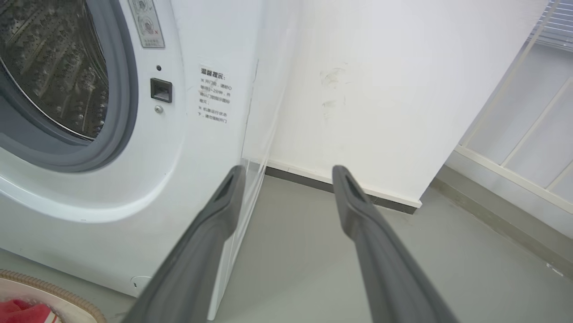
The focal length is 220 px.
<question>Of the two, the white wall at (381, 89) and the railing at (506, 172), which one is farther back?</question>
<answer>the railing</answer>
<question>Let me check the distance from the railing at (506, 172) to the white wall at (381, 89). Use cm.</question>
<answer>Straight line: 98.3 cm.</answer>
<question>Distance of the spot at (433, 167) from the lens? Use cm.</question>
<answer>The camera is 88.1 cm from the spot at (433, 167).</answer>
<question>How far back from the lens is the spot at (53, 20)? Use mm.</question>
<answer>About 485 mm.</answer>
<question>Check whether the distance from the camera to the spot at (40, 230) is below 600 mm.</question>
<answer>Yes</answer>
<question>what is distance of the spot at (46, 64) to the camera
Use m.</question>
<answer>Its depth is about 0.492 m.</answer>
